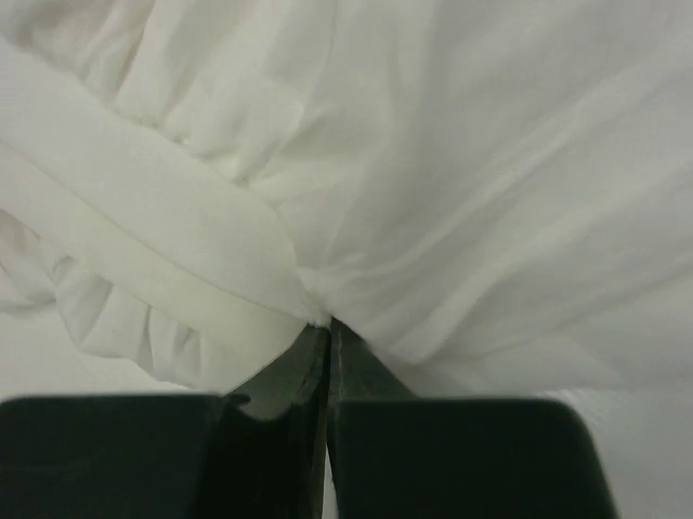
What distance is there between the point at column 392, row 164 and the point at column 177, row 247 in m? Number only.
0.094
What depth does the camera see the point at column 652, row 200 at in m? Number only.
0.130
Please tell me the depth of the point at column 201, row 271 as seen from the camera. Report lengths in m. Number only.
0.172
